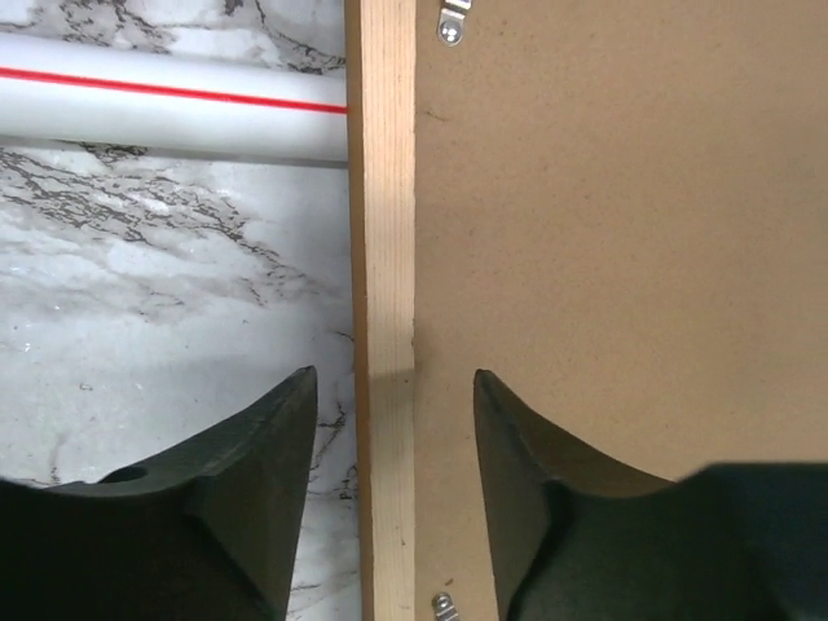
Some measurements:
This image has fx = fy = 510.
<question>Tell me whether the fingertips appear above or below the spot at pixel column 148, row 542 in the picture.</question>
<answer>above</answer>
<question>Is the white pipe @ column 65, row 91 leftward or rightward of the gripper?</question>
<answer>left</answer>
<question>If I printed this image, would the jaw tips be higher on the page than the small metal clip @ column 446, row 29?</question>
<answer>no</answer>
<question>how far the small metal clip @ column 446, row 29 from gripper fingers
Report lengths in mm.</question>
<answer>102 millimetres</answer>
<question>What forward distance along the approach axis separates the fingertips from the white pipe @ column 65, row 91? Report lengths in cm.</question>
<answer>4.5 centimetres</answer>
